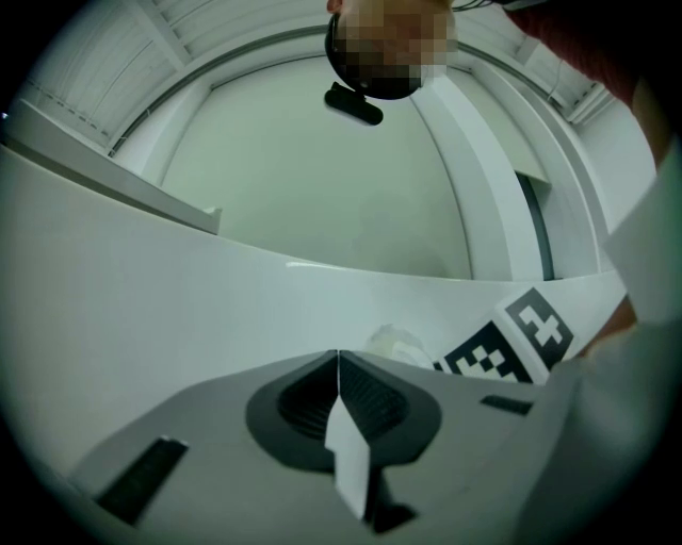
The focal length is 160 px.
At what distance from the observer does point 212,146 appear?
531 millimetres
